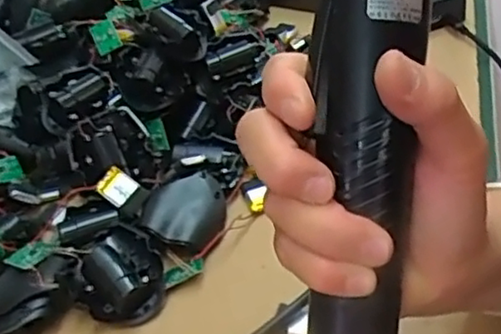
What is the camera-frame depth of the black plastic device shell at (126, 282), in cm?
39.2
